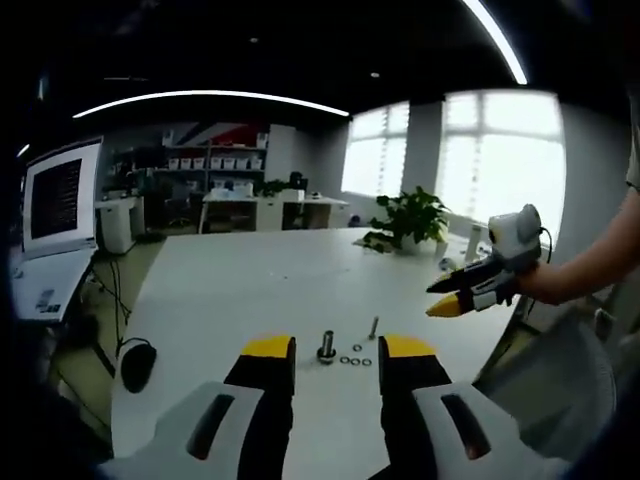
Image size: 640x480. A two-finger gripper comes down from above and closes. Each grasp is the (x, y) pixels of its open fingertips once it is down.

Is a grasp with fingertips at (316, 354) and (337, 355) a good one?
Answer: No

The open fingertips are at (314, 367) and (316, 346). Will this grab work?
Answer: No

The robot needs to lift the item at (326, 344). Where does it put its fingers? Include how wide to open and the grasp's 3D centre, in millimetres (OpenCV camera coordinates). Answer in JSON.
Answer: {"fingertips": [[316, 345], [337, 347]], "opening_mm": 36, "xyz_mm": [-11, 180, 346]}

